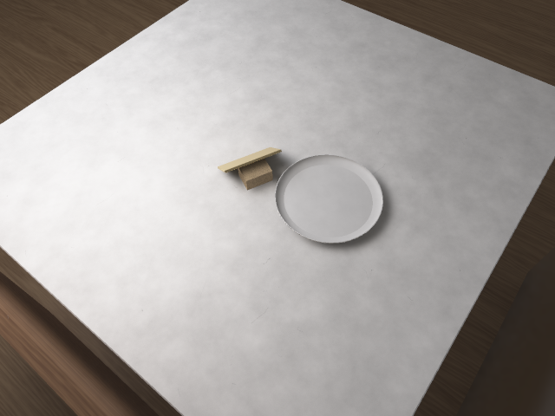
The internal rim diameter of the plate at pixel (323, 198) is 20.9 cm.
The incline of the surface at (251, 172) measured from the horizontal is 0°.
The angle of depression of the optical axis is 56°.
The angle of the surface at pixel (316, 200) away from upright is 90°.
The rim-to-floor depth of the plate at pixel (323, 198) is 1.2 cm.
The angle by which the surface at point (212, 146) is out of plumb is 90°.
